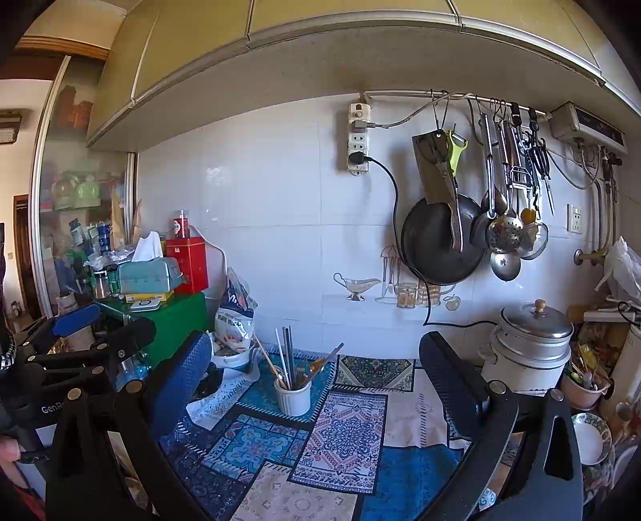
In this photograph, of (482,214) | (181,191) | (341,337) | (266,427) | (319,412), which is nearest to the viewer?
(482,214)

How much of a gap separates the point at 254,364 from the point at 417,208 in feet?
2.03

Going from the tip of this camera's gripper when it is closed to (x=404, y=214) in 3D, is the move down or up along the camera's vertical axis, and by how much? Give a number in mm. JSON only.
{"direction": "up", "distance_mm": 168}

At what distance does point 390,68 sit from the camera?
0.41 metres

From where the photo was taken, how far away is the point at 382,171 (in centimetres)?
60.2

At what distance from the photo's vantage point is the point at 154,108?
19.84 inches

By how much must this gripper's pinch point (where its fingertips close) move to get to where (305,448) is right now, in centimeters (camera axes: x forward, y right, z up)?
(31.2, -2.0, -37.4)

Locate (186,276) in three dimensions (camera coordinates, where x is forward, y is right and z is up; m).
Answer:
(0.757, -0.427, -0.039)

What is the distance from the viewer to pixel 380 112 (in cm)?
55.9

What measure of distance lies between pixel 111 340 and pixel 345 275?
2.043ft

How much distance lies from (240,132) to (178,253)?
45.2 cm

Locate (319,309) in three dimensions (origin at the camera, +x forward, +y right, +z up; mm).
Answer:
(734, 18, -132)

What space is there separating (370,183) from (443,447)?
681mm

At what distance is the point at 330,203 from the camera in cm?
66.3

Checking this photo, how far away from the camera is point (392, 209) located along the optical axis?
615 mm

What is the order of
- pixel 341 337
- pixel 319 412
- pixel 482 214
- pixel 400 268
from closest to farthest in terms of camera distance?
pixel 482 214 → pixel 319 412 → pixel 400 268 → pixel 341 337

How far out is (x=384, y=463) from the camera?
38.1 centimetres

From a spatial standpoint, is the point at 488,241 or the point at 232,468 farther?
the point at 488,241

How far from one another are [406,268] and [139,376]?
2.650 ft

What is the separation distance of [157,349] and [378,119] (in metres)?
0.89

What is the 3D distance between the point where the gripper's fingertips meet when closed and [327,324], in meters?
0.62

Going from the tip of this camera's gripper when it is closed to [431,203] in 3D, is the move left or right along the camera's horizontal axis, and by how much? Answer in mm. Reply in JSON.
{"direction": "right", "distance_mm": 274}

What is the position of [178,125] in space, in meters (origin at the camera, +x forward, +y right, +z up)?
(0.680, -0.480, 0.497)

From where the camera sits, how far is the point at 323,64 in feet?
1.38

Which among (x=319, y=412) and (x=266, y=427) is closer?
(x=266, y=427)

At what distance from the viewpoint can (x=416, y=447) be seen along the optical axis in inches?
15.96

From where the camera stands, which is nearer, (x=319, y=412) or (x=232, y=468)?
(x=232, y=468)
